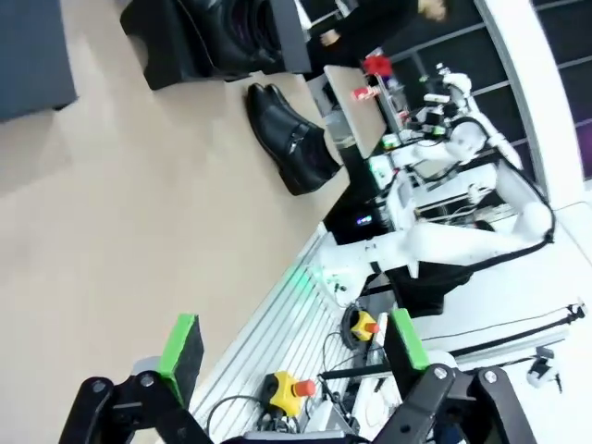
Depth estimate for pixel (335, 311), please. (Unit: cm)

The camera is 105.1 centimeters from pixel (335, 311).

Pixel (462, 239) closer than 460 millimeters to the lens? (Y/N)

N

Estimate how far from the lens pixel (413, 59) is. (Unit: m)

It's about 3.970 meters away.

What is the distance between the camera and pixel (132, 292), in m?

Estimated at 0.350 meters.

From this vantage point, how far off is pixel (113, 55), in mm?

Roughly 400 millimeters.

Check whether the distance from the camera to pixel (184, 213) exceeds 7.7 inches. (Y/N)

Y

